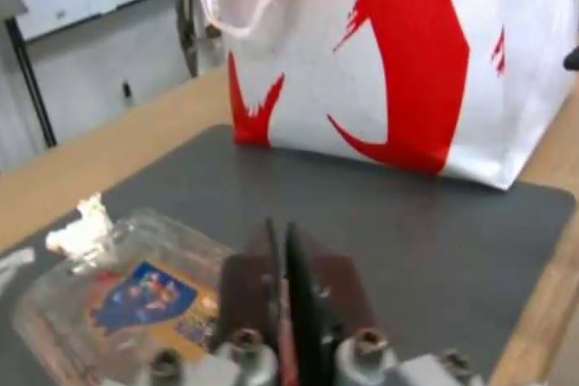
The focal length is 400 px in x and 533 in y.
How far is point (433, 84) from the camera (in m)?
0.269
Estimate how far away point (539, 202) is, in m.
0.265
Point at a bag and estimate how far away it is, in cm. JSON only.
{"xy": [417, 63], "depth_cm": 26.8}
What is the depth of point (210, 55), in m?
2.039
